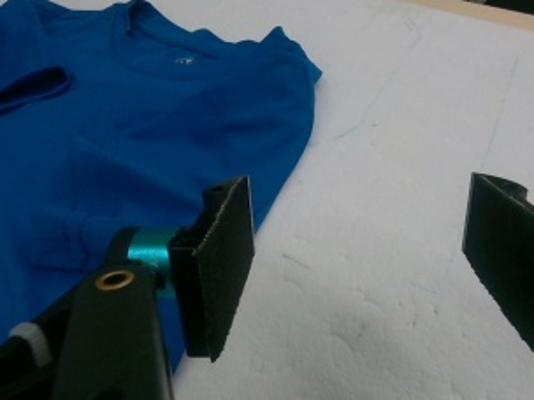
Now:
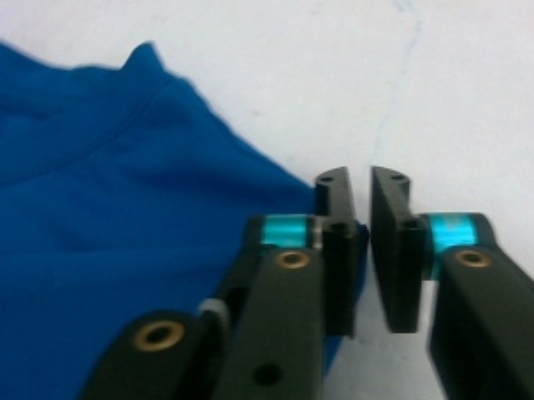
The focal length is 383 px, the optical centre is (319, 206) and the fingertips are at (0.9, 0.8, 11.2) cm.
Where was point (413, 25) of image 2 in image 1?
[416, 37]
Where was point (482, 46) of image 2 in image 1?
[455, 47]
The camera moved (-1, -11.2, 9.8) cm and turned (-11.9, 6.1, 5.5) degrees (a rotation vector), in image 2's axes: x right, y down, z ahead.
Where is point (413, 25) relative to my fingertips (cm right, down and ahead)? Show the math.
Match in image 1: (416, 37)
Lens distortion: small
With the camera's turn undone = (416, 37) rotated by (11.9, -6.1, -5.5) degrees = (361, -72)
Shift in y = -72 - 25 = -97 px
Pixels from centre = -72 - 206 = -278 px
Depth = (focal length * move down - pixels from centre * move ahead) / shift = (383 * (-11.2) - (-278) * 9.8) / (-97) = (-4289.6 - (-2724.4)) / (-97) = -1565.2 / (-97) = 16.1 cm
Right of the camera = (x - centre x) * depth / focal length = (413 - 319) * 16.1 / 383 = 4.0 cm
Down from the camera = (y - centre y) * depth / focal length = (25 - 206) * 16.1 / 383 = -7.6 cm
From the fingertips = (right, down, depth) - fingertips = (4.0, -7.6, 16.1) - (0.9, 0.8, 11.2) = (3.1, -8.4, 4.9) cm
If I closed now, would that point be between the fingertips? no
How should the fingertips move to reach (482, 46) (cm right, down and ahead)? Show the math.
Match in image 1: (455, 47)
Lens distortion: small
With the camera's turn undone = (455, 47) rotated by (11.9, -6.1, -5.5) degrees = (403, -62)
Shift in y = -62 - 46 = -108 px
Pixels from centre = -62 - 206 = -268 px
Depth = (focal length * move down - pixels from centre * move ahead) / shift = (383 * (-11.2) - (-268) * 9.8) / (-108) = (-4289.6 - (-2626.4)) / (-108) = -1663.2 / (-108) = 15.4 cm
Right of the camera = (x - centre x) * depth / focal length = (482 - 319) * 15.4 / 383 = 6.6 cm
Down from the camera = (y - centre y) * depth / focal length = (46 - 206) * 15.4 / 383 = -6.4 cm
From the fingertips = (right, down, depth) - fingertips = (6.6, -6.4, 15.4) - (0.9, 0.8, 11.2) = (5.7, -7.2, 4.2) cm
If I closed now, would that point be between the fingertips? no
